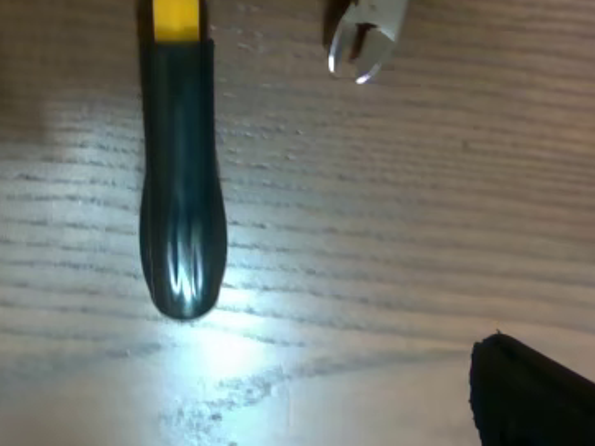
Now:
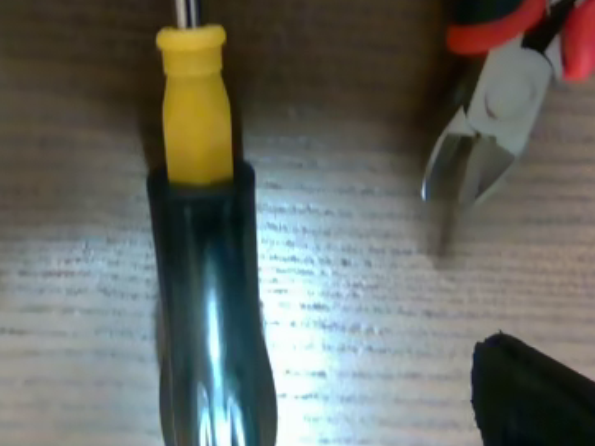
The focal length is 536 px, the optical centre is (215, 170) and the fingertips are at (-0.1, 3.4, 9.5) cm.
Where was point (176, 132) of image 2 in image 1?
[162, 6]
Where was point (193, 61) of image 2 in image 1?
out of view
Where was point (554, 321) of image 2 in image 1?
[434, 189]
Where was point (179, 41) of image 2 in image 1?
out of view
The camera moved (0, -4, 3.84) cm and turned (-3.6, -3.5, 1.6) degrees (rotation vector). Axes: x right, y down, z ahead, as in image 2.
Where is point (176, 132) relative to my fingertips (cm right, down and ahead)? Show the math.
Same point in image 1: (162, 6)
Lens distortion: small
Without the rotation = (162, 6) rotated by (3.6, 3.5, -1.6) degrees = (189, -30)
Disparity in y = -30 − 132 = -162 px
Pixels from centre = -30 − 170 = -200 px
Depth = (focal length × move down − pixels from centre × move ahead) / disparity = (536 × (-4) − (-200) × 3.84) / (-162) = (-2144 − (-768)) / (-162) = -1376 / (-162) = 8.5 cm
Right of the camera = (x − centre x) × depth / focal length = (176 − 215) × 8.5 / 536 = -0.6 cm
Down from the camera = (y − centre y) × depth / focal length = (132 − 170) × 8.5 / 536 = -0.6 cm
From the fingertips = (right, down, depth) − fingertips = (-0.6, -0.6, 8.5) − (-0.1, 3.4, 9.5) = (-0.5, -4.0, -1.0) cm
Between the fingers? no
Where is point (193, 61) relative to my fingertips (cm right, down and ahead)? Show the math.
Same point in image 1: out of view, so can't triangulate
Estimated depth ≈ 8.2 cm
Right of the camera = (x − centre x) × depth / focal length = (193 − 215) × 8.2 / 536 = -0.3 cm
Down from the camera = (y − centre y) × depth / focal length = (61 − 170) × 8.2 / 536 = -1.7 cm
From the fingertips = (right, down, depth) − fingertips = (-0.3, -1.7, 8.2) − (-0.1, 3.4, 9.5) = (-0.2, -5.1, -1.3) cm
Between the fingers? no
